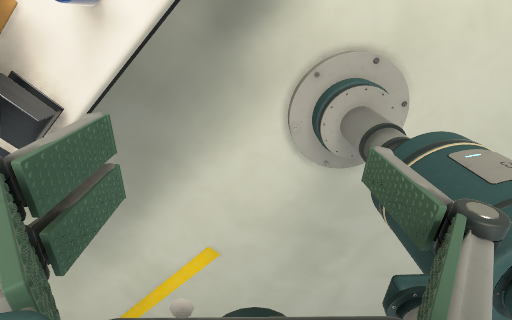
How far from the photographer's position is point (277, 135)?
51.20 inches

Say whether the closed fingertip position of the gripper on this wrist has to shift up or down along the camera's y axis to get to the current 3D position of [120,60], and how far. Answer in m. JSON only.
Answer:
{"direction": "up", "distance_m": 0.164}

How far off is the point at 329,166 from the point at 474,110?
75.1cm

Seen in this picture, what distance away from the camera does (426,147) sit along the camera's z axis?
1.986 feet

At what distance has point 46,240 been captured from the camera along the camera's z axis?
4.47 inches

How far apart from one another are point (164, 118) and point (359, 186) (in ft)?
3.576

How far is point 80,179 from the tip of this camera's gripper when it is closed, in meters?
0.092

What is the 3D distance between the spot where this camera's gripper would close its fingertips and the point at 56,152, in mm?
100

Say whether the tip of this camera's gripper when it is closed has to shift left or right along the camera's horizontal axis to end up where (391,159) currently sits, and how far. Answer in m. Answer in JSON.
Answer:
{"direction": "right", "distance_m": 0.087}

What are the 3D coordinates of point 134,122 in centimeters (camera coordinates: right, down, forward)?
(-57.2, -17.7, 123.6)

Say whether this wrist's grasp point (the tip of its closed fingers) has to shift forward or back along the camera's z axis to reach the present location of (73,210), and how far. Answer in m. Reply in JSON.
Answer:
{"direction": "back", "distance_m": 0.047}

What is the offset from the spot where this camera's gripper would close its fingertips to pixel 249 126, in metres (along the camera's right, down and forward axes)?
(-0.024, -0.163, 1.096)

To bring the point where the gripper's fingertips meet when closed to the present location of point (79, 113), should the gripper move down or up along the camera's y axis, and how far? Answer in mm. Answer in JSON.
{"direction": "up", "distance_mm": 84}

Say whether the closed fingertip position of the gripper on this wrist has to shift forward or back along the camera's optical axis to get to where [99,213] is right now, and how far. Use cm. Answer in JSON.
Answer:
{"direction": "back", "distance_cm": 2.5}

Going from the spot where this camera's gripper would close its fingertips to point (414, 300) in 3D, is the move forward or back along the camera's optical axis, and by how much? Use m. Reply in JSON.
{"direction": "forward", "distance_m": 0.230}

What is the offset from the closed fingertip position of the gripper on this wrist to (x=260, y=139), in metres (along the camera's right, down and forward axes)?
(0.030, -0.103, 1.131)

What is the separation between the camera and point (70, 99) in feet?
1.485

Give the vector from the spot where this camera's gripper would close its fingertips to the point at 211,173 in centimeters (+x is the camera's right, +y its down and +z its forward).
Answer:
(-22.7, 7.0, 120.7)

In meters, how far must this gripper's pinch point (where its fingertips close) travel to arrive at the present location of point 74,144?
0.094

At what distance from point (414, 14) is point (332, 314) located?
2001mm
